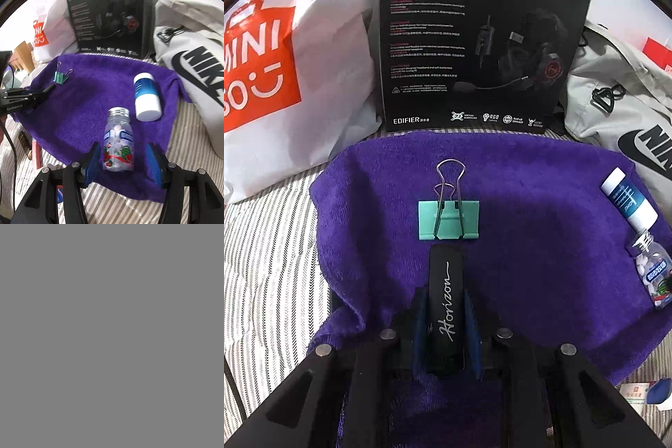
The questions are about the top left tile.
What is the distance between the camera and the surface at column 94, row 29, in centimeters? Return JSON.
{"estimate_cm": 21.9}

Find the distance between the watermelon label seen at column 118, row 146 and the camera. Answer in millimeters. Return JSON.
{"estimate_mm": 110}

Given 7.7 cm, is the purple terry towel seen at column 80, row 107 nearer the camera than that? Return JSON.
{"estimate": false}

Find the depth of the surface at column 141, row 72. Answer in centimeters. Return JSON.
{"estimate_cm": 19.1}

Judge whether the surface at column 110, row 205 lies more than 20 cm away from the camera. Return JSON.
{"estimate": false}

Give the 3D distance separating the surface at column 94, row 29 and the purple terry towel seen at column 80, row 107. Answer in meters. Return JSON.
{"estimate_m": 0.215}

